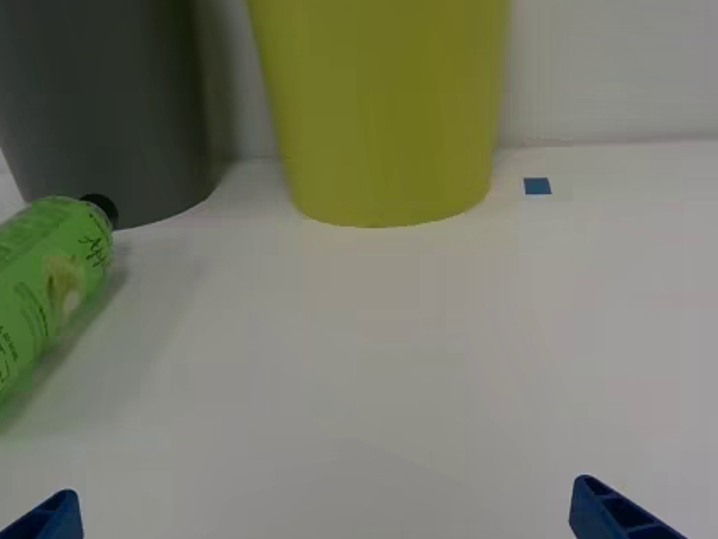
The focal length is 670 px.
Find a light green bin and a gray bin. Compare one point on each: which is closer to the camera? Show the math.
Light green bin: at (382, 24), depth ~ 39.4 cm
Gray bin: at (85, 41), depth ~ 43.9 cm
Comparison: 39.4 < 43.9
Answer: light green bin
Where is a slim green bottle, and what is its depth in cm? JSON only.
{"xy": [10, 306], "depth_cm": 30.8}
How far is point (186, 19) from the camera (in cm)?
49.2
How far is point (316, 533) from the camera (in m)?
0.236
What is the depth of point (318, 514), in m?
0.243
